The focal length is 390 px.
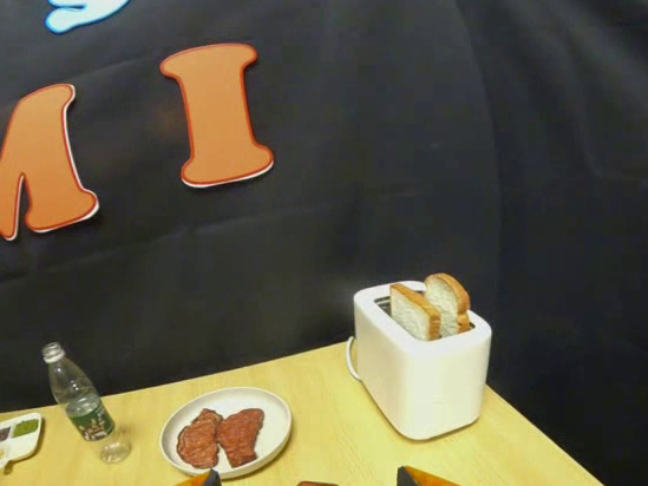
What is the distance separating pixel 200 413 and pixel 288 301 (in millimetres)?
287

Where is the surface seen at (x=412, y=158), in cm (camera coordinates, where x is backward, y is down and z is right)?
(-70.6, -18.9, 17.0)

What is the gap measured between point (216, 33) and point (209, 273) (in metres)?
0.50

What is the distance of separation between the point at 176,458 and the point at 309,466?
186 mm

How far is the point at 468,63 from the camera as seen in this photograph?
0.70m

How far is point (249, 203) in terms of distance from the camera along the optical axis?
0.64 m

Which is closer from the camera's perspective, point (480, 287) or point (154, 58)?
point (154, 58)

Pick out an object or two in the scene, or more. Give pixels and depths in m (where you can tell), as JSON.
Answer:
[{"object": "toaster", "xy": [423, 365], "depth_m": 0.370}, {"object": "water bottle", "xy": [78, 405]}]

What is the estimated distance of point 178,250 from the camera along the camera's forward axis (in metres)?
0.62

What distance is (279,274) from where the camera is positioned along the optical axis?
26.85 inches

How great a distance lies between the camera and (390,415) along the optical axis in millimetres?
428

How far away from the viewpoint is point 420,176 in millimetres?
719

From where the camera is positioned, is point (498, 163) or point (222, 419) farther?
point (498, 163)

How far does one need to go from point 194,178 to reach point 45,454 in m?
0.60

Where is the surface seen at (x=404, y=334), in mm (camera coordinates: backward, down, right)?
(-400, 112, 90)

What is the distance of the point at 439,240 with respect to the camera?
2.482 ft

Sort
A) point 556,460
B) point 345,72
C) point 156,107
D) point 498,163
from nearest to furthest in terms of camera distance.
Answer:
point 556,460 → point 156,107 → point 345,72 → point 498,163

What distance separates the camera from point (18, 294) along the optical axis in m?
0.54
